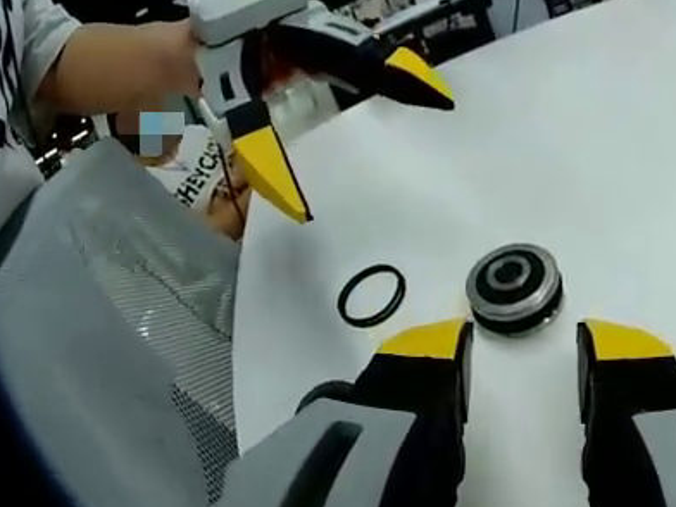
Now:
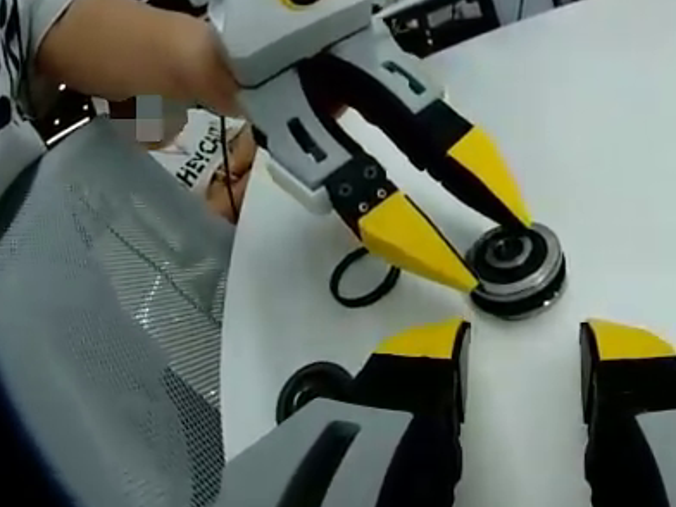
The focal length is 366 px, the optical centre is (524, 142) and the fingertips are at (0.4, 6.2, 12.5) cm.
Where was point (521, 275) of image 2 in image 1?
[521, 295]
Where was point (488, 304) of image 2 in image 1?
[490, 323]
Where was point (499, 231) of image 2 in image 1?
[499, 254]
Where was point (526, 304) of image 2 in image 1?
[526, 323]
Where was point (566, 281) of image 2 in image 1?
[563, 300]
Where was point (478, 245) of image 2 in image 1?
[479, 268]
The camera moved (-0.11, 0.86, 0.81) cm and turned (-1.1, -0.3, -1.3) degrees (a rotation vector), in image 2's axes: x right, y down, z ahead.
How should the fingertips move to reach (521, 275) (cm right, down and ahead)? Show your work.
Match in image 1: (521, 295)
Lens distortion: too large to triangulate
Estimated depth ~ 13.4 cm
Right of the camera ~ -0.1 cm
Down from the camera ~ 5.1 cm
From the fingertips = (right, down, depth) - fingertips = (-0.1, 5.1, 13.4) - (0.4, 6.2, 12.5) = (-0.5, -1.1, 0.9) cm
Between the fingers? maybe
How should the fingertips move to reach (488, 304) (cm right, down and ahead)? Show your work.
Match in image 1: (490, 323)
Lens distortion: too large to triangulate
Estimated depth ~ 13.5 cm
Right of the camera ~ -1.4 cm
Down from the camera ~ 6.4 cm
From the fingertips = (right, down, depth) - fingertips = (-1.4, 6.4, 13.5) - (0.4, 6.2, 12.5) = (-1.8, 0.2, 1.0) cm
Between the fingers? maybe
